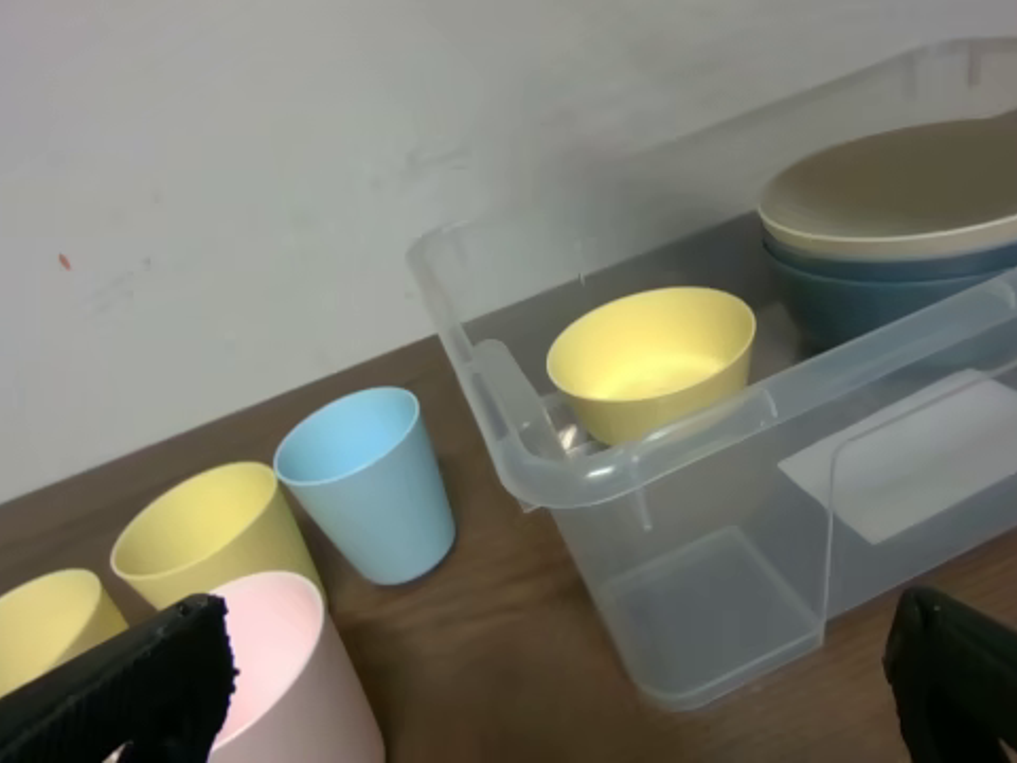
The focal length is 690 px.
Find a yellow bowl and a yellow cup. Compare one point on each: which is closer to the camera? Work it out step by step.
Yellow bowl: at (647, 361), depth ≈ 44.4 cm
Yellow cup: at (212, 520), depth ≈ 34.8 cm
Compare the depths: 34.8 < 44.4
Answer: yellow cup
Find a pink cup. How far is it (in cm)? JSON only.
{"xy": [297, 719], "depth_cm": 21.7}
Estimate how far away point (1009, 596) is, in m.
0.262
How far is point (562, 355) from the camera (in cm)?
41.9
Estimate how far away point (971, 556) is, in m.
0.280
